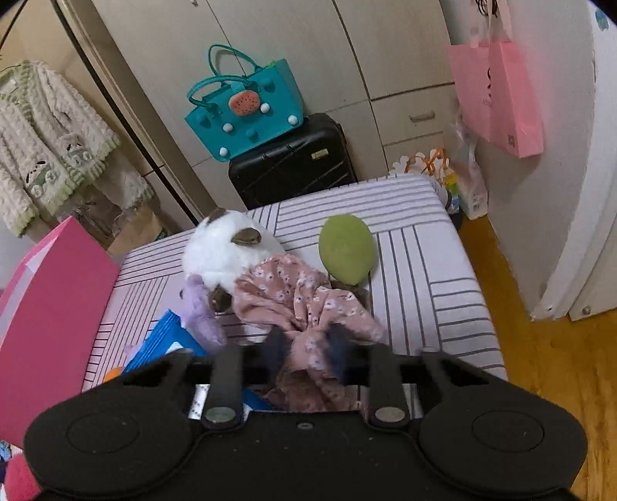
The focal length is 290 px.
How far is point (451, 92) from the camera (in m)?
0.79
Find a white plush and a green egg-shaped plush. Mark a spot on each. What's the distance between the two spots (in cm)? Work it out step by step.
White plush: at (223, 251), depth ≈ 17.9 cm
Green egg-shaped plush: at (344, 248), depth ≈ 18.6 cm
Offset in the image plane ≈ 7.8 cm
Depth offset = 18.6 − 17.9 = 0.7 cm
Total distance = √(offset in the image plane² + depth offset²) = √(7.8² + 0.7²) = 7.8 cm
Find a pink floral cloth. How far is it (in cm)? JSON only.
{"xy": [292, 292], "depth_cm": 16.2}
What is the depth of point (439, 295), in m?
0.17
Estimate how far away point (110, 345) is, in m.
0.25
